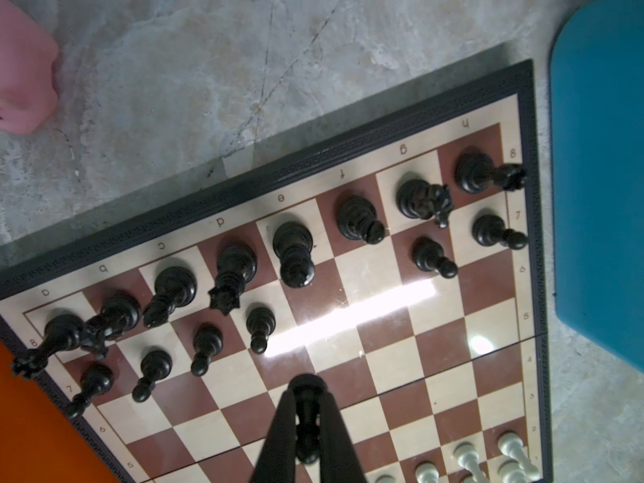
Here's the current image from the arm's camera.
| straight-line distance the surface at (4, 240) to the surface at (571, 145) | 29.5 cm. |
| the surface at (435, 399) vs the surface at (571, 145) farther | The surface at (435, 399). |
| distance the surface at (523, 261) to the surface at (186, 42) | 20.2 cm. |
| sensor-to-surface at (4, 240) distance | 12.9 cm. |
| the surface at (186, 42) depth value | 12.0 cm. |
